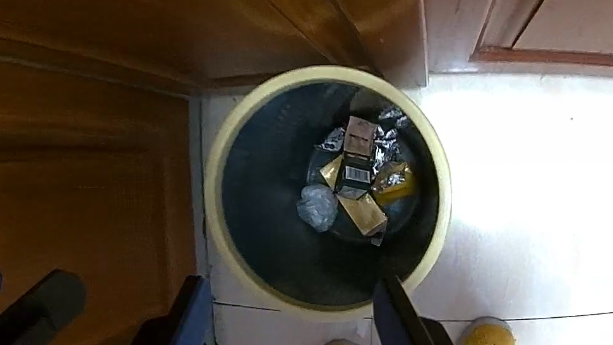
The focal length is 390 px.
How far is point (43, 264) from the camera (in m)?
0.34
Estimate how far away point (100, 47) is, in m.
0.32
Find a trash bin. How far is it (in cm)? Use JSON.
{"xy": [266, 151], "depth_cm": 47.3}
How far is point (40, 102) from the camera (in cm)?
34.1
